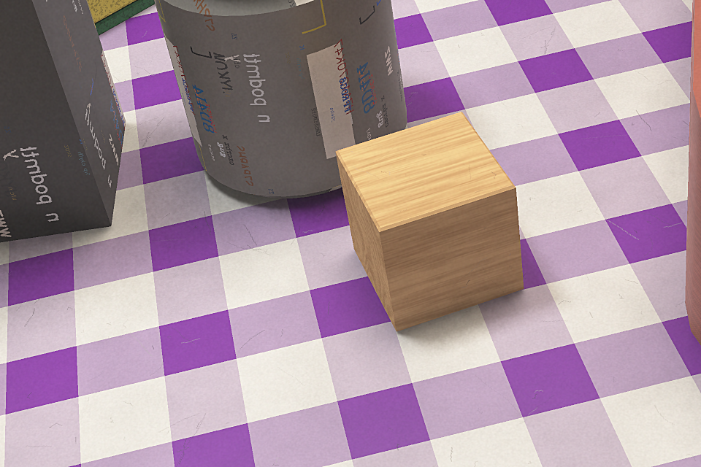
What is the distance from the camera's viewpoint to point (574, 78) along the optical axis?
0.505 meters

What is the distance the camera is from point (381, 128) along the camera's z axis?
46.5cm

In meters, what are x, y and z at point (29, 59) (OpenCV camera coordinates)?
(-0.107, -0.058, 0.427)

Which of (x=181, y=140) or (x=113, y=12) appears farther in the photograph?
(x=113, y=12)

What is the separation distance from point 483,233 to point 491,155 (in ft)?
0.082

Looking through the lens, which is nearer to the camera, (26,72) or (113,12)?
(26,72)

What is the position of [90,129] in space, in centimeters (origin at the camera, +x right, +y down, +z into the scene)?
(-9.4, -3.8, 46.6)

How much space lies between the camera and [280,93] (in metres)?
0.436

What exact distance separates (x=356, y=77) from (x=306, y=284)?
0.074 metres

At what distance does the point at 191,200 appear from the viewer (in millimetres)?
482

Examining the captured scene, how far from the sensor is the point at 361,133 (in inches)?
18.04

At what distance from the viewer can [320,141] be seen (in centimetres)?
45.1

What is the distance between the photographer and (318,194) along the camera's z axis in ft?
1.551

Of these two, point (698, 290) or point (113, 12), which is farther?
point (113, 12)

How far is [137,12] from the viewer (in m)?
0.591

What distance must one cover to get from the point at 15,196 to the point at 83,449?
0.369 ft

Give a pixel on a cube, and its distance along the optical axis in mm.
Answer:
(432, 220), 389 mm

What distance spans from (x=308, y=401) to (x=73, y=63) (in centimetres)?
15.2
